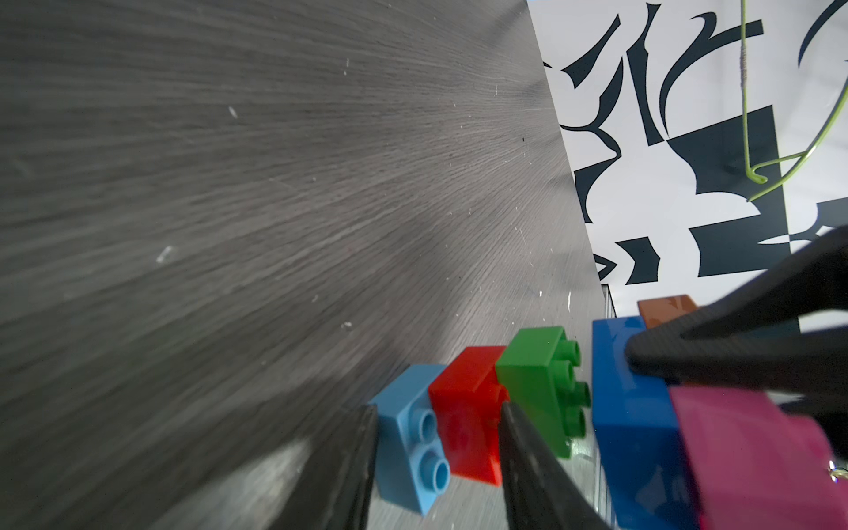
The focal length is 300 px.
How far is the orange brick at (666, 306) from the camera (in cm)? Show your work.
Actual size ≈ 2.1 cm
Opposite edges: (641, 316), (690, 297)
Apparent size = √((690 − 641)² + (316 − 297)²) = 53 px
Depth = focal length × actual size ÷ apparent size = 300 × 2.1 ÷ 53 = 11.9 cm
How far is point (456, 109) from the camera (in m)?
0.198
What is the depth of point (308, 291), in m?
0.089
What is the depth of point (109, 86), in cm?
6.0
